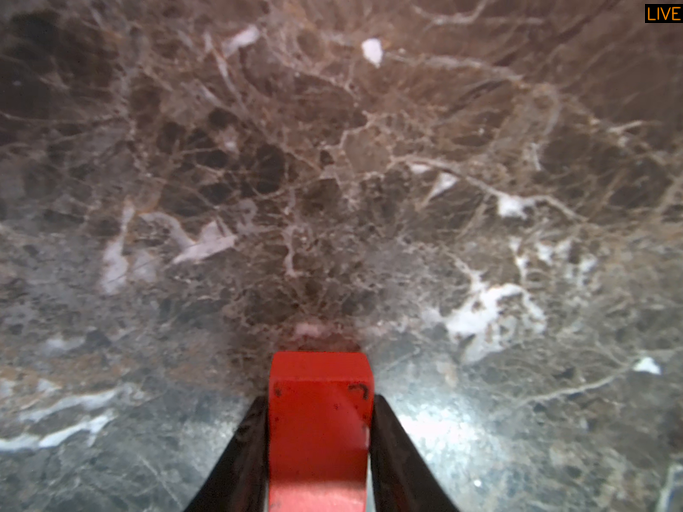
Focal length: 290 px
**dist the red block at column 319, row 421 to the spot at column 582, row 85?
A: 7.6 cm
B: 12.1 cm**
B

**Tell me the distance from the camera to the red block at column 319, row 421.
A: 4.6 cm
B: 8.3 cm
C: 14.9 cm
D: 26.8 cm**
B

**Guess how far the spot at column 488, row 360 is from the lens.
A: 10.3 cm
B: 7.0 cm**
A

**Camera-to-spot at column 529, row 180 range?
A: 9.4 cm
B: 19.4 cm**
A

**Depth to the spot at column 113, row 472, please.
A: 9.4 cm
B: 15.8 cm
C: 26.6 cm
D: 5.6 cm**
A

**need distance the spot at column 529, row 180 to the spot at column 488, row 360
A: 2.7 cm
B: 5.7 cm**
B

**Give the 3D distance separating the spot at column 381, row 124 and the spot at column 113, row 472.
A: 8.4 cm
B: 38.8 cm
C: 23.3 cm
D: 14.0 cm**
D

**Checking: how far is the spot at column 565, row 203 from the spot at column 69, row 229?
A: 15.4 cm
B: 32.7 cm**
A

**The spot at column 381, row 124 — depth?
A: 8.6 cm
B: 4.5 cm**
A

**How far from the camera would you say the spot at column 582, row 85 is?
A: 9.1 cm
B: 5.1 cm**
A

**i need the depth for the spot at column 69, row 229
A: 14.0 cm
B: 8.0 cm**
B

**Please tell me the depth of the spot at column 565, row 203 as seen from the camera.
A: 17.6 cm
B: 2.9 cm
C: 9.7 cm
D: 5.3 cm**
C

